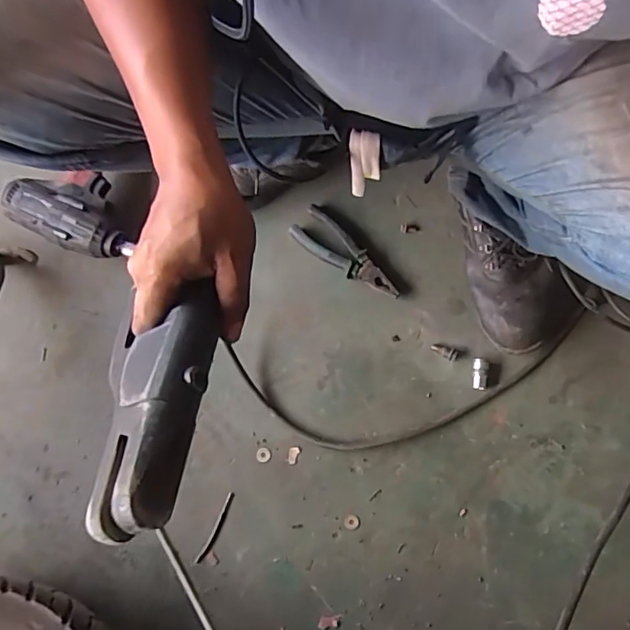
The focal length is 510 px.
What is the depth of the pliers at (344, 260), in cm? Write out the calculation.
Opposite edges: (311, 216), (400, 293)
Actual size across the line of sight ≈ 16.2 cm
Size in pixels = √((400 − 311)² + (293 − 216)²) = 118 px
Depth = focal length × actual size ÷ size in pixels = 510 × 16.2 ÷ 118 = 70.0 cm
